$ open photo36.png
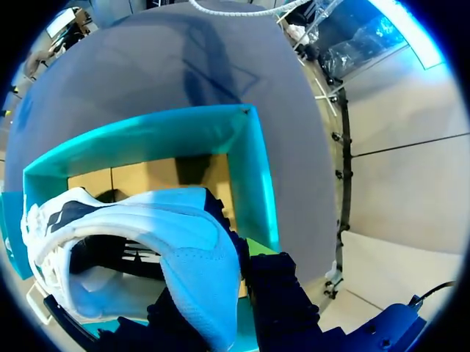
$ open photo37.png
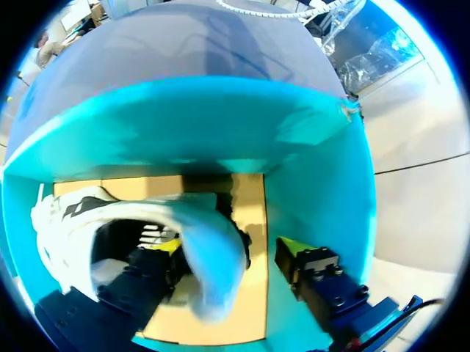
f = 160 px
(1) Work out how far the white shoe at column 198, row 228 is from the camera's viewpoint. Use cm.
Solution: 7.5
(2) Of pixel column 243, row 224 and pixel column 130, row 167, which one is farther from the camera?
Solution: pixel column 243, row 224
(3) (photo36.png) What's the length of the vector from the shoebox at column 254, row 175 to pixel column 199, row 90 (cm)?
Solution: 22.2
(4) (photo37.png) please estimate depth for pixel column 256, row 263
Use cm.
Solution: 17.1
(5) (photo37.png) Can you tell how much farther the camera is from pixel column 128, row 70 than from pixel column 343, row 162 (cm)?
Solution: 11.4
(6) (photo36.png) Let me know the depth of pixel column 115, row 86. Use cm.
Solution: 22.2
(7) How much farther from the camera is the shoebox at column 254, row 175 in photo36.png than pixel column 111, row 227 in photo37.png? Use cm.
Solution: 5.9
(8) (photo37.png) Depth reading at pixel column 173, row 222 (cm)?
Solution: 7.9
